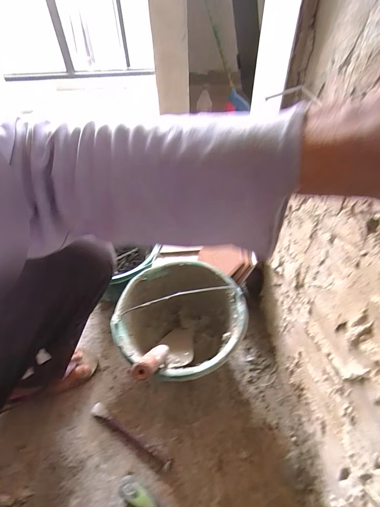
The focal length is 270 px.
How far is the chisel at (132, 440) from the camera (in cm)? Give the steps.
Opposite edges: (92, 406), (170, 468)
Real span ~ 20.6 cm
Span in the image = sqrt((170 - 92)**2 + (468 - 406)**2) = 100 px
Distance from the camera = focal length * real span / span in the image = 270 * 20.6 / 100 = 55.6 cm
